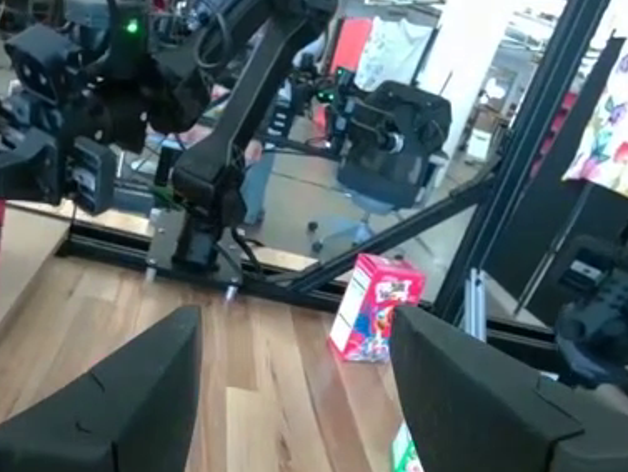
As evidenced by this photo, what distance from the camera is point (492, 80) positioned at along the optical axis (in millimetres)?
4651

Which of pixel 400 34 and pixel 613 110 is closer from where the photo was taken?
pixel 613 110

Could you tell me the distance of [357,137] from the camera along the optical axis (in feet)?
6.067

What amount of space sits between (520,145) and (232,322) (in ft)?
1.359

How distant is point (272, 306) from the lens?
0.707 meters

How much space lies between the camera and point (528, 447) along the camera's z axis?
6.6 centimetres

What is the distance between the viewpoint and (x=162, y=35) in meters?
0.495

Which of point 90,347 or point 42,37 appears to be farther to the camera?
point 90,347

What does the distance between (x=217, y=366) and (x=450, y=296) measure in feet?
1.198

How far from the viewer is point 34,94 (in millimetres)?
409

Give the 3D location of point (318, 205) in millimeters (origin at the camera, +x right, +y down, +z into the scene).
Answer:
(23, -196, 3568)

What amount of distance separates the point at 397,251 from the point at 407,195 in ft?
8.858

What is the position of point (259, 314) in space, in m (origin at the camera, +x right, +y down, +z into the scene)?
(-0.070, 0.099, 0.676)

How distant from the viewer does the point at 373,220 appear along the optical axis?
3.540 m

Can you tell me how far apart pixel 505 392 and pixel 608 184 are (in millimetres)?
3341

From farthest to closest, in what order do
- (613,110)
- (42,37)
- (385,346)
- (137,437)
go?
(613,110), (385,346), (42,37), (137,437)

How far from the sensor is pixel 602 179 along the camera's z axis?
3.093m

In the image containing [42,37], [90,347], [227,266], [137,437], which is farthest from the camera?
[227,266]

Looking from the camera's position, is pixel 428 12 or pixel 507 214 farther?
pixel 428 12

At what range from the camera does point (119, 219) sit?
772 millimetres

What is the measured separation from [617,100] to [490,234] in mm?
2921

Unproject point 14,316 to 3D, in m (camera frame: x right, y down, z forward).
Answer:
(-0.300, 0.080, 0.509)

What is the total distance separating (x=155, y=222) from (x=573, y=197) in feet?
9.826
